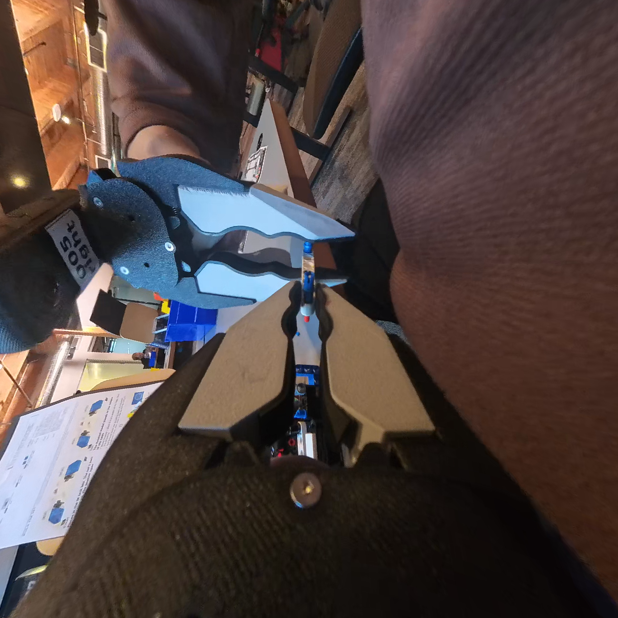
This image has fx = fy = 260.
What depth does the camera see the point at (x=109, y=596) at (centimetres)?
Answer: 3.8
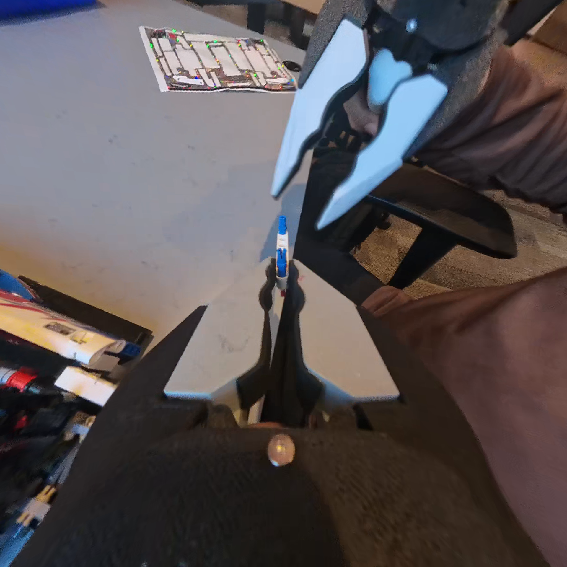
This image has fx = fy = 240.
What depth does the camera see the point at (x=39, y=454) at (centimetres)?
Answer: 9.6
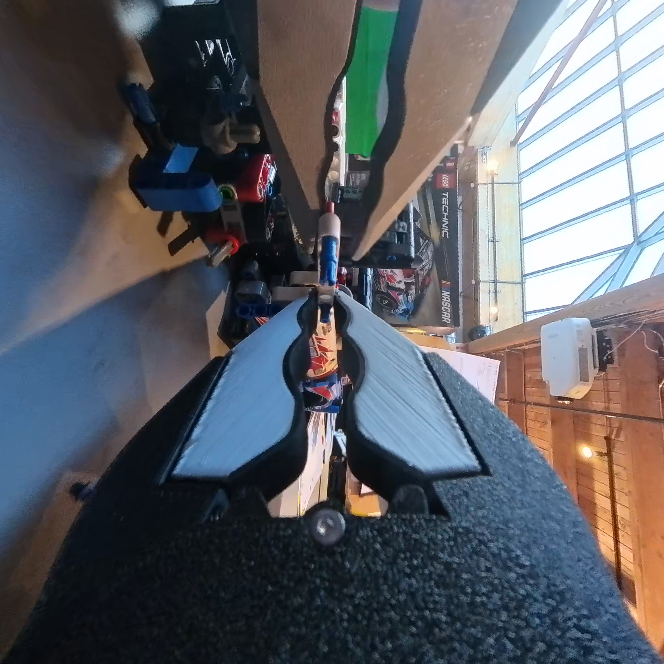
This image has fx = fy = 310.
What depth does the camera see the point at (x=53, y=268) at (centimetres)?
Answer: 6.8
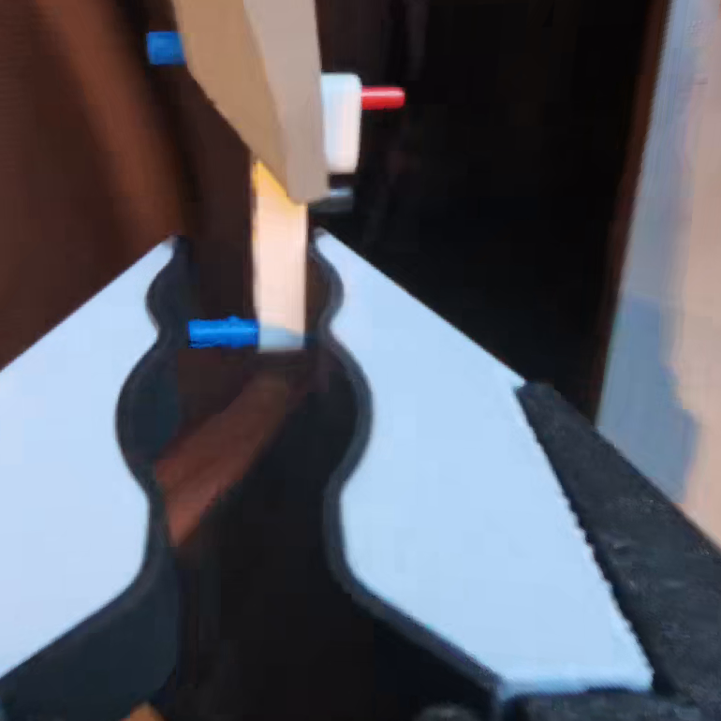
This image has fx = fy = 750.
What depth does the camera see the point at (x=405, y=278) at (centimetres)?
Answer: 22.8
